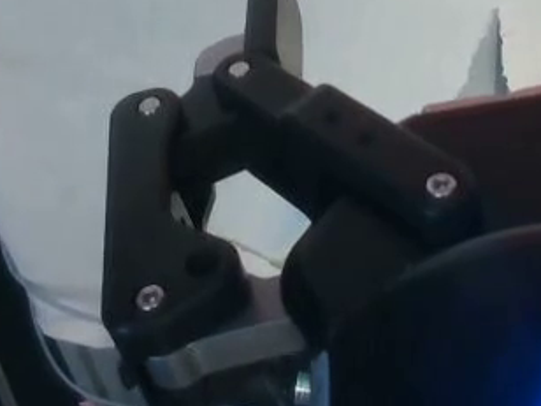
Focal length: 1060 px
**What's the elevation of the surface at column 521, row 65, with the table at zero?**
Its height is 0.0 cm.

